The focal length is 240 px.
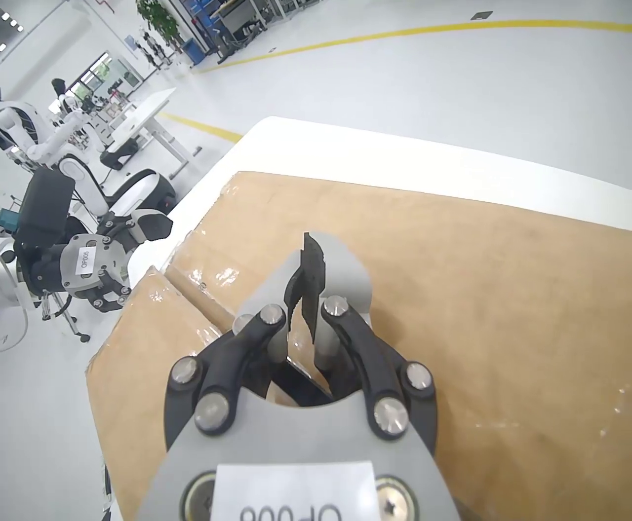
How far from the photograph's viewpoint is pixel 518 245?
3.69 inches

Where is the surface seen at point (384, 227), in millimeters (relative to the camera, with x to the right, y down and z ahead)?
(41, -13, 130)

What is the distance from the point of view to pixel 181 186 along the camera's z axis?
2.112m

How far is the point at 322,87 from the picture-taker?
6.248 ft

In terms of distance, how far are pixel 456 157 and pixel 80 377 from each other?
7.549 feet

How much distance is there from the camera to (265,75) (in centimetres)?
263.4

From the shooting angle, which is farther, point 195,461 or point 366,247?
point 366,247

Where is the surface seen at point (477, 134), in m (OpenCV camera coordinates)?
(0.765, -0.536, 1.033)

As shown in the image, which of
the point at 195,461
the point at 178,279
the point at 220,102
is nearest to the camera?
the point at 195,461

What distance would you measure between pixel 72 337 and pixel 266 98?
268.3cm

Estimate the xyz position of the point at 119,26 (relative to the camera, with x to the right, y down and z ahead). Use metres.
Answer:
(-3.878, -4.601, 4.293)

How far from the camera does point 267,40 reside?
3.384 m

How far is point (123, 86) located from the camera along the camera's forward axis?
4.760 meters

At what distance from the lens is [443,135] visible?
1121 millimetres

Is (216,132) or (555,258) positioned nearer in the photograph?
(555,258)

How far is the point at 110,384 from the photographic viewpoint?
0.560ft

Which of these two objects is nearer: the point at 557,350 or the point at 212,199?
the point at 557,350

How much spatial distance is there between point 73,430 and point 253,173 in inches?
81.00

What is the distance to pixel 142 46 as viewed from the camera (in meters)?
4.595

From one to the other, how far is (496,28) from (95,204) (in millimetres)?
3062

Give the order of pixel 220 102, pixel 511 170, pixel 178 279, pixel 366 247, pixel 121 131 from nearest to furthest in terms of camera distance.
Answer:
pixel 366 247
pixel 178 279
pixel 511 170
pixel 121 131
pixel 220 102

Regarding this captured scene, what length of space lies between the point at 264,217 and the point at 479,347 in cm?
15.5

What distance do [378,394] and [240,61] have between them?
4.544 m
